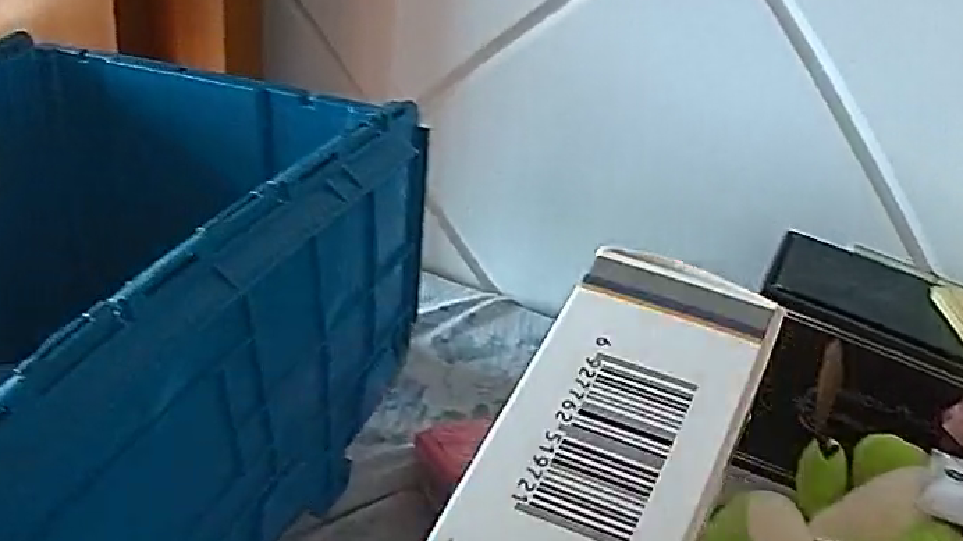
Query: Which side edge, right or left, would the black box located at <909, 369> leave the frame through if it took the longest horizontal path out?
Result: left
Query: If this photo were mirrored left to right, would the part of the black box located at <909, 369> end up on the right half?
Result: no
